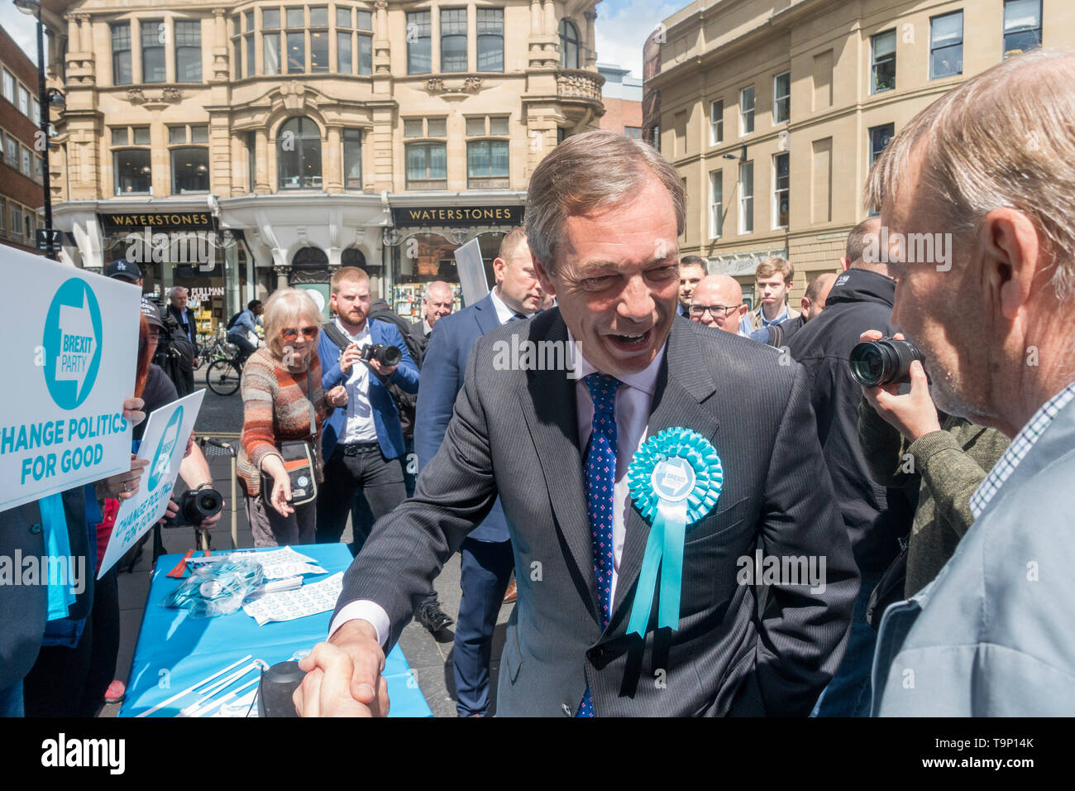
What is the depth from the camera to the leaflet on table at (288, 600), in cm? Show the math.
Edge pixels: (246, 613), (342, 585)
Actual size across the view ≈ 37.3 cm
Size in pixels = √((342 - 246)² + (613 - 585)²) = 100 px
Focal length ≈ 690 px
Distance from the camera = focal length · actual size / size in pixels = 690 · 37.3 / 100 = 257.4 cm
